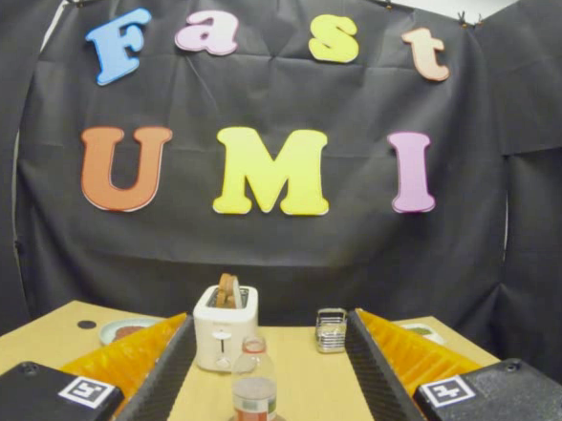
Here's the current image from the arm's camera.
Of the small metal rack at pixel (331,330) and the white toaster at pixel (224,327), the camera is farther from the small metal rack.
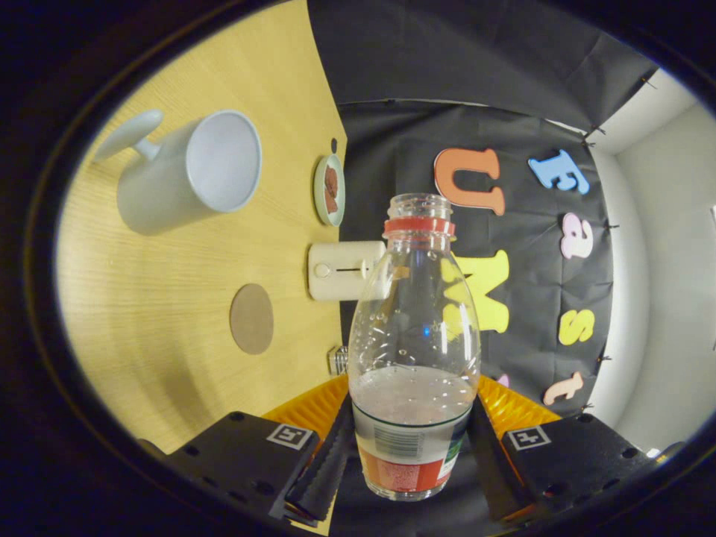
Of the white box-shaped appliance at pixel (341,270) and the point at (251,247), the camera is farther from the white box-shaped appliance at pixel (341,270).
